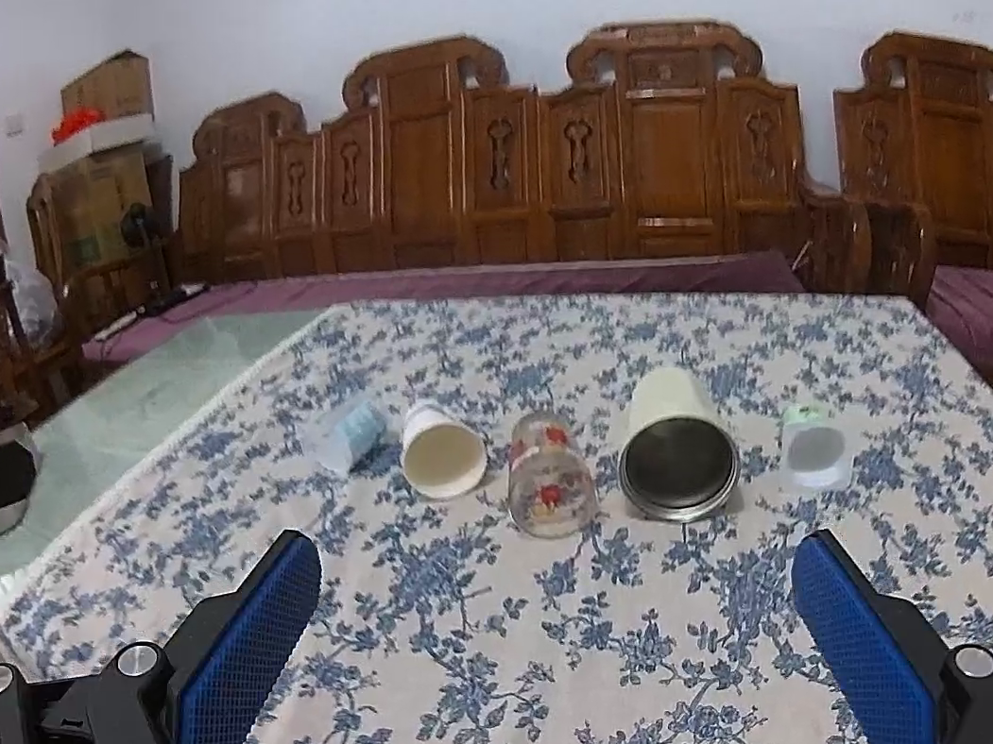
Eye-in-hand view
Would a finger opening of 18 centimetres be too small for the paper cup at pixel [442, 453]? (Y/N)
=> N
To reach the small cup at pixel [815, 448], which way would the blue cup at pixel [350, 436] need to slide across the image, right or left?
=> Right
Toward the paper cup at pixel [442, 453]: must the small cup at pixel [815, 448] shift left or right in the frame?
=> Left
Reply with right or left: which side of the tumbler is the paper cup at pixel [442, 453] on in the image?
=> Left
